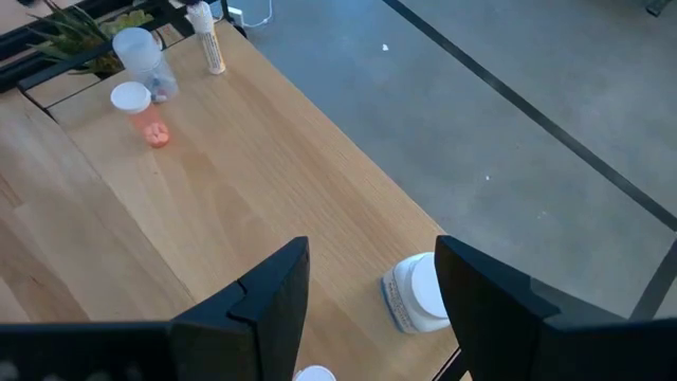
If crop_x is updated from the white jar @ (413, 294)'s center x to the white bottle @ (201, 17)'s center x, does the crop move toward the left or right?
Left
If a reach ended at the pale round cap @ (130, 95) instead of the white jar, which way must the arm go to fix it, left or right?
Right
